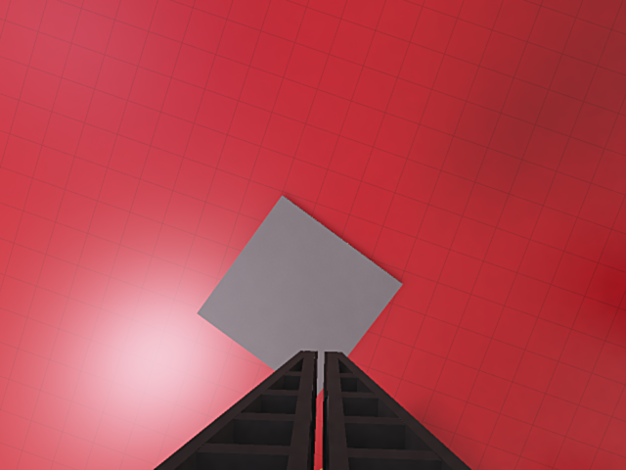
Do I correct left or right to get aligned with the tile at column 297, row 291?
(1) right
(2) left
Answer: (2) left
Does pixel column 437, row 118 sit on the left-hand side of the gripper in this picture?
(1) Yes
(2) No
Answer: (2) No
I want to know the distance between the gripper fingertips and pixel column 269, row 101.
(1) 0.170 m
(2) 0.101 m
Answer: (1) 0.170 m
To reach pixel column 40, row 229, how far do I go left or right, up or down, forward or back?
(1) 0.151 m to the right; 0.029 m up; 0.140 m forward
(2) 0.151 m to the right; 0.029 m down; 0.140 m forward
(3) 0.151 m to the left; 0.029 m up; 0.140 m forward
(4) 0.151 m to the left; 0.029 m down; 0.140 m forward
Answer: (3) 0.151 m to the left; 0.029 m up; 0.140 m forward
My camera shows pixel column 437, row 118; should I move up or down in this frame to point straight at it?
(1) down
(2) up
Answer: (2) up
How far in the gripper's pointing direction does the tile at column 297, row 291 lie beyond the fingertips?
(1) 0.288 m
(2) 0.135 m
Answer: (2) 0.135 m
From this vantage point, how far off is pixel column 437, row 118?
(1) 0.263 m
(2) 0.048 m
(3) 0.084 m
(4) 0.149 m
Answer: (1) 0.263 m
